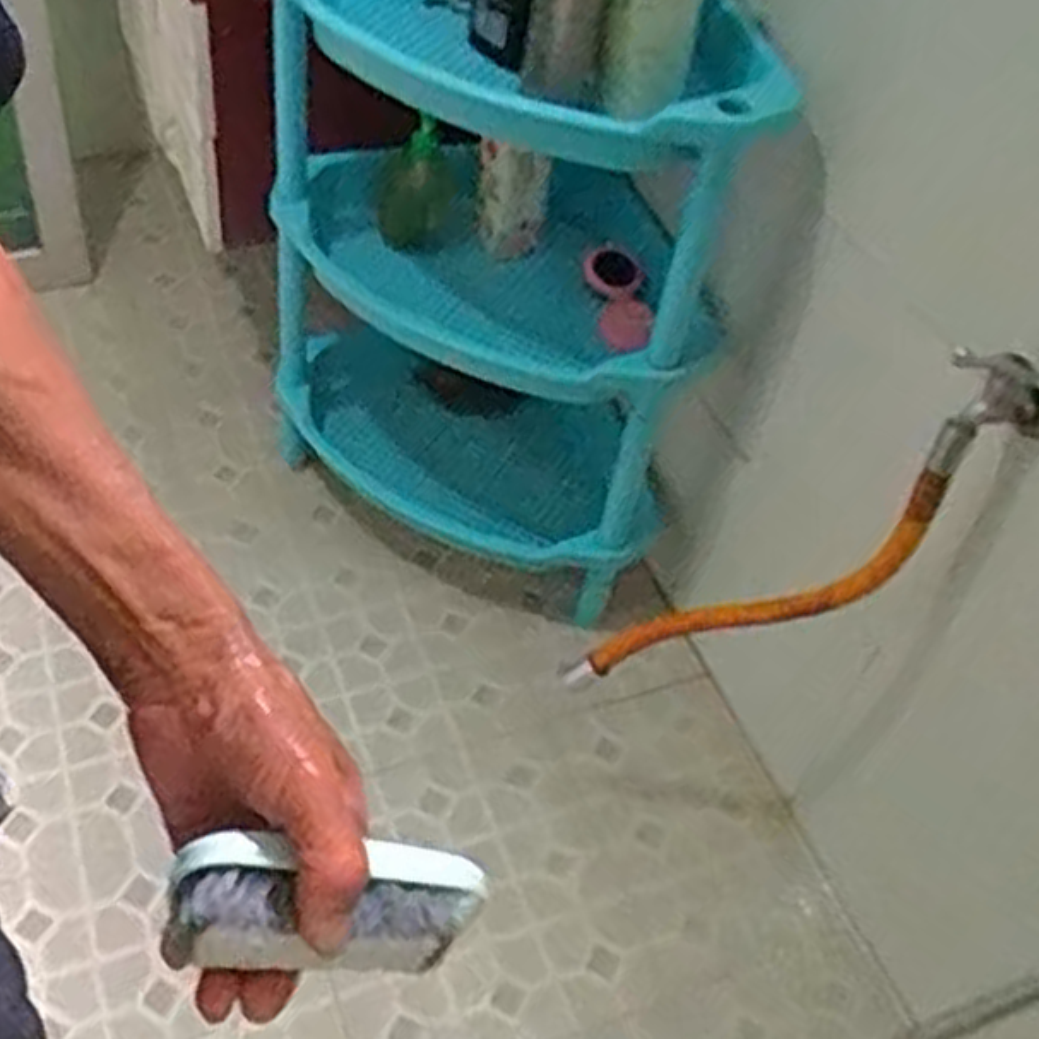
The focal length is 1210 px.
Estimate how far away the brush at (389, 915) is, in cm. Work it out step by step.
Edge pixels: (167, 892), (487, 898)
Physical span across the line of sight ≈ 12.0 cm
Span in pixels = √((487 - 167)² + (898 - 892)²) = 320 px
Depth = focal length × physical span / span in pixels = 1210 × 12.0 / 320 = 45.4 cm
